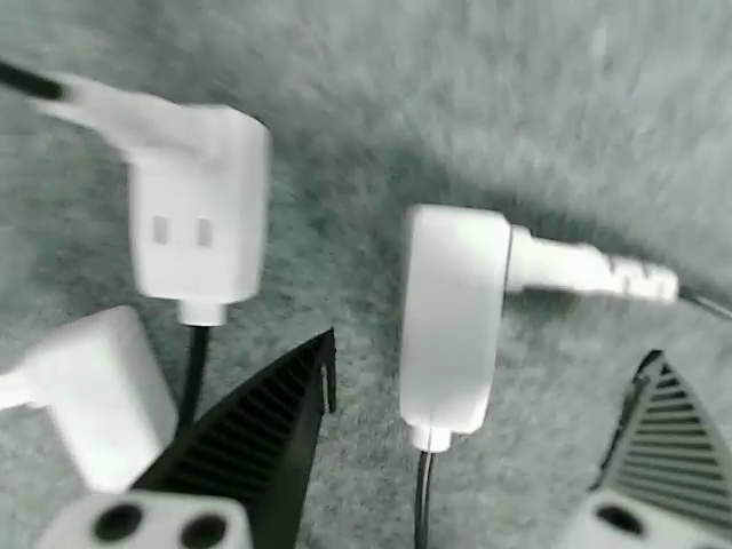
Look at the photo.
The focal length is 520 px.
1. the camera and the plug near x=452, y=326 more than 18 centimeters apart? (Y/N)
N
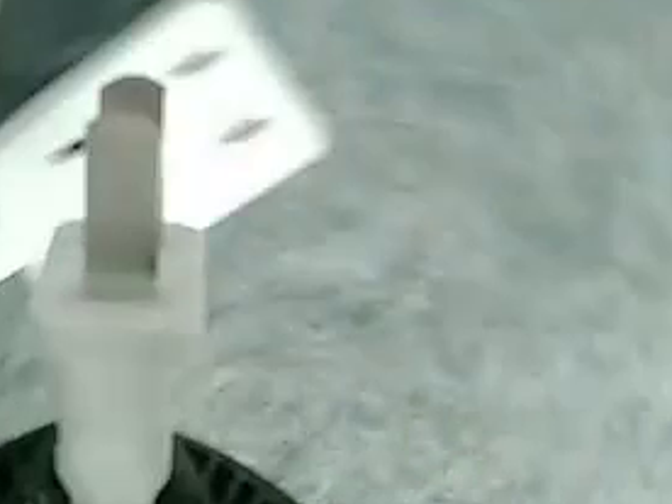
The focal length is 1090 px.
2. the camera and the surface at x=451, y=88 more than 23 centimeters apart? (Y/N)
N
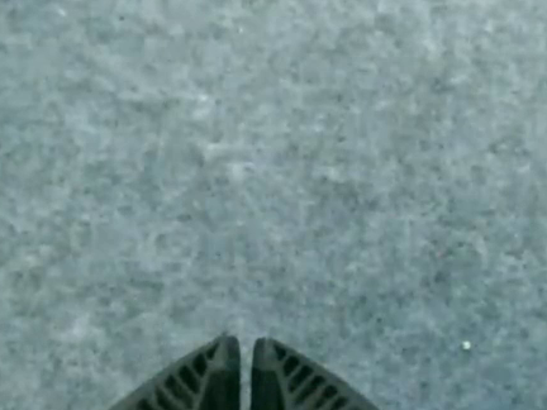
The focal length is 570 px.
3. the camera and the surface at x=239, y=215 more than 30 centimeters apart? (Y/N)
N
